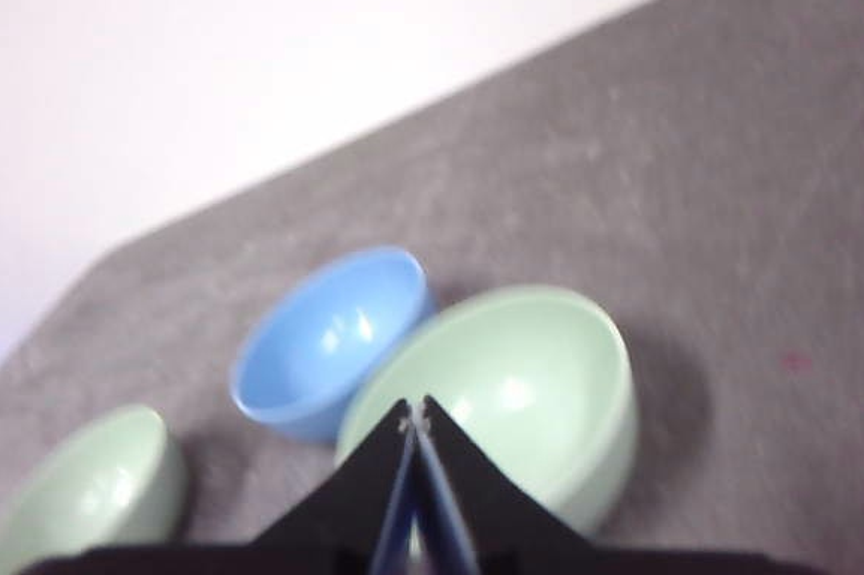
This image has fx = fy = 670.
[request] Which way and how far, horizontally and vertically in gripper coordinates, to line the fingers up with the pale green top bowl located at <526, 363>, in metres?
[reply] right 0.057 m, then down 0.089 m
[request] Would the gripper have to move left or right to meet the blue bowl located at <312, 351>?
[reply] left
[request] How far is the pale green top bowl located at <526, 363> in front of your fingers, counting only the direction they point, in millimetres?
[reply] around 190 mm
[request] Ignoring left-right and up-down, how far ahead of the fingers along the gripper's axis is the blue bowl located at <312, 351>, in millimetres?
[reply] around 299 mm
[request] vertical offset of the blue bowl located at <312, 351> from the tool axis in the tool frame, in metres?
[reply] down 0.137 m
